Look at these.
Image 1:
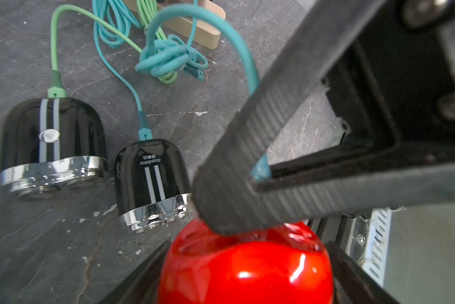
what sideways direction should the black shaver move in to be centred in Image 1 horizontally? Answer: Right
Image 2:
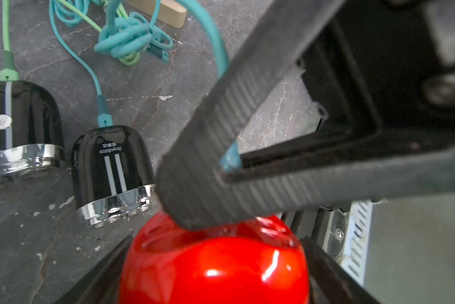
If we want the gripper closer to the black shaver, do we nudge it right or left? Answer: Left
